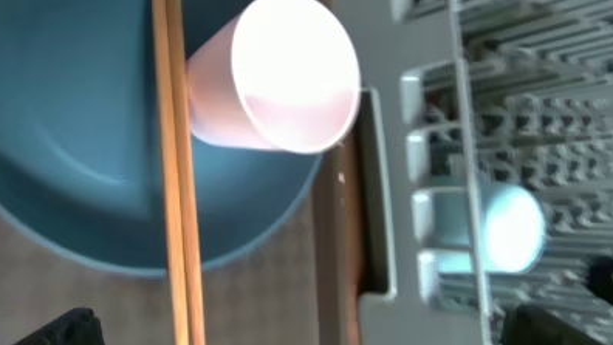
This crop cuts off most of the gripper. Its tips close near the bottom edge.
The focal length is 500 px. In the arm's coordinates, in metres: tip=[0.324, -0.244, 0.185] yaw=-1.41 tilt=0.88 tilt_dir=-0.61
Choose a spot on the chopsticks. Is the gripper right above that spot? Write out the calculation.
Chopsticks: at (175, 155)
Where the gripper would land: (38, 261)
Gap right in the picture ≈ 0.048 m
Gap up in the picture ≈ 0.051 m
Picture right, in the arm's axes = (cos(yaw), sin(yaw)) = (cos(-1.41), sin(-1.41)) = (0.160, -0.987)
Picture up, in the arm's axes = (-sin(yaw), cos(yaw)) = (0.987, 0.160)
Move = gap right × picture right + gap up × picture up = 0.048 × (0.160, -0.987) + 0.051 × (0.987, 0.160) = (0.058, -0.039) m
New position = tip + move = (0.324, -0.244) + (0.058, -0.039) = (0.382, -0.283) m
Length of the move = √(0.058² + (-0.039)²) = 0.070 m
Lined up (within 0.02 m)? 0.070 ≥ 0.02, so no
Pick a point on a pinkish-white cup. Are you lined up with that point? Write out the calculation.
Pinkish-white cup: at (271, 73)
Where the gripper would land: (38, 261)
Gap right in the picture ≈ 0.090 m
Gap up in the picture ≈ 0.096 m
Picture right, in the arm's axes = (cos(yaw), sin(yaw)) = (cos(-1.41), sin(-1.41)) = (0.160, -0.987)
Picture up, in the arm's axes = (-sin(yaw), cos(yaw)) = (0.987, 0.160)
Move = gap right × picture right + gap up × picture up = 0.090 × (0.160, -0.987) + 0.096 × (0.987, 0.160) = (0.109, -0.073) m
New position = tip + move = (0.324, -0.244) + (0.109, -0.073) = (0.433, -0.317) m
Length of the move = √(0.109² + (-0.073)²) = 0.131 m
Lined up (within 0.02 m)? 0.131 ≥ 0.02, so no
